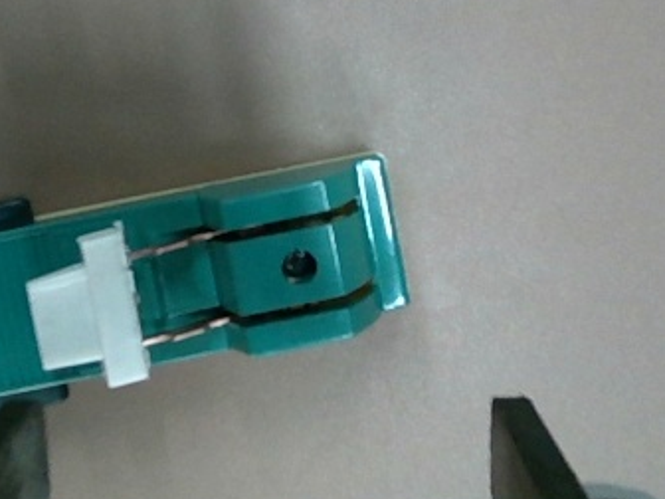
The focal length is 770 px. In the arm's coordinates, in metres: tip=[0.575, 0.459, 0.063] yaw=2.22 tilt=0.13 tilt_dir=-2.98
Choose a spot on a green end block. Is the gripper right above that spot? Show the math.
Green end block: at (278, 262)
Where the gripper would land: (263, 340)
Error right in the image ≈ 0.004 m
Error up in the image ≈ 0.031 m
Image right, in the arm's axes = (cos(yaw), sin(yaw)) = (cos(2.22), sin(2.22)) = (-0.605, 0.797)
Image up, in the arm's axes = (-sin(yaw), cos(yaw)) = (-0.797, -0.605)
Move = error right × image right + error up × image up = 0.004 × (-0.605, 0.797) + 0.031 × (-0.797, -0.605) = (-0.027, -0.016) m
Target = tip + move = (0.575, 0.459) + (-0.027, -0.016) = (0.548, 0.443) m
Distance to move = √((-0.027)² + (-0.016)²) = 0.031 m
Lined up (within 0.02 m)? 0.031 ≥ 0.02, so no
